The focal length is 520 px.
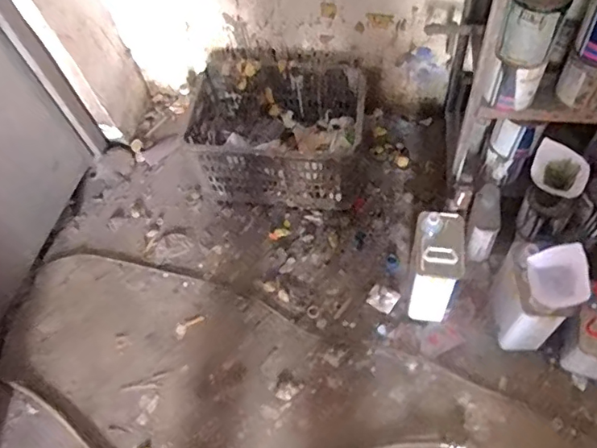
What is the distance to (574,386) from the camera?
4.273ft

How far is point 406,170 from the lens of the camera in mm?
1640

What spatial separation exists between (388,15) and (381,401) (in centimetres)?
99.7

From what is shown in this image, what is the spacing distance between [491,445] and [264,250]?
0.745 m

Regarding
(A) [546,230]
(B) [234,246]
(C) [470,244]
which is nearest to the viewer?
(A) [546,230]

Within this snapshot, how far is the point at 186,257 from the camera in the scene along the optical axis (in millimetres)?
1540

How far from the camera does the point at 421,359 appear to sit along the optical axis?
134.8 cm

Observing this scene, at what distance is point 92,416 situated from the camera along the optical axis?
1.358m

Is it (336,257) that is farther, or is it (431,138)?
(431,138)

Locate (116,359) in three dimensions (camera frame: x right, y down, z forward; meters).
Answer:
(-0.483, 0.354, 1.425)

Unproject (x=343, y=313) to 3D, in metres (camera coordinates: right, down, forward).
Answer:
(0.120, 0.235, 1.418)

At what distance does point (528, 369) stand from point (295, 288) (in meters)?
0.622

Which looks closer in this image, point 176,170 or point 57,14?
point 57,14

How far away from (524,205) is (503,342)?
13.29 inches

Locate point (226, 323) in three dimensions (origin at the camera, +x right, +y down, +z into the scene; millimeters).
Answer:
(-192, 261, 1425)

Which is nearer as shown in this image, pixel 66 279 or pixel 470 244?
pixel 470 244

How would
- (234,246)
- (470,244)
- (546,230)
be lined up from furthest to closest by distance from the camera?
(234,246)
(470,244)
(546,230)

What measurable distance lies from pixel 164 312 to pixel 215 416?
0.315 metres

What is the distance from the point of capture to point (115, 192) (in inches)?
65.95

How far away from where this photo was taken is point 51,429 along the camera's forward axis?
134.8 cm

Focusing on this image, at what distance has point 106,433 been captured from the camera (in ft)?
4.337

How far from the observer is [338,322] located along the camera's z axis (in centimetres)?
140.7

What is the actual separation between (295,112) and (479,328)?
83.3 cm
